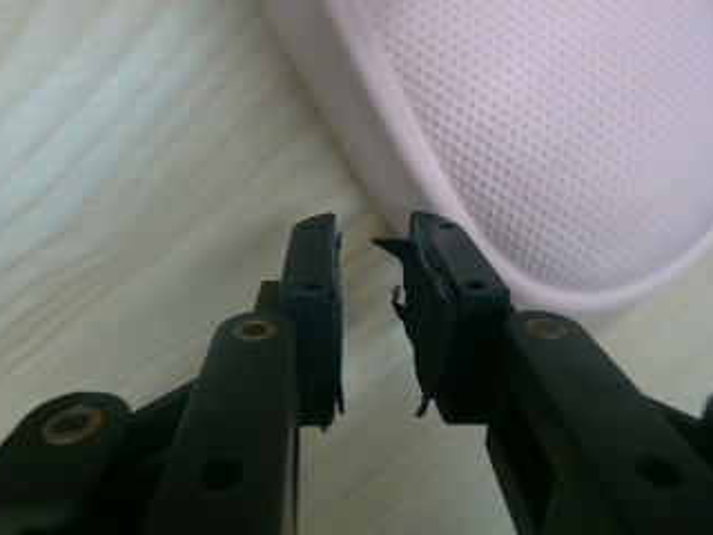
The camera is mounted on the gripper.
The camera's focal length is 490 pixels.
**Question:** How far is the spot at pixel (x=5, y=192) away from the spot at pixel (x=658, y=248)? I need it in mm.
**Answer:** approximately 161 mm

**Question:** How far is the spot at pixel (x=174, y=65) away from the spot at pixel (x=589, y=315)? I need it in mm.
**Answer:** approximately 120 mm

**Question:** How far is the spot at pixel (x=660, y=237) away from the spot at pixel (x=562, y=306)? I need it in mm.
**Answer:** approximately 29 mm

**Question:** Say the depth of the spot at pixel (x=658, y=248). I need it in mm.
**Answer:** approximately 120 mm

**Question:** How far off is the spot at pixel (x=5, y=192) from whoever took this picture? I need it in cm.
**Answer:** approximately 11.6 cm

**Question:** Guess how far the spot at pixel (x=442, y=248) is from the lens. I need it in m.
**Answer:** approximately 0.090 m

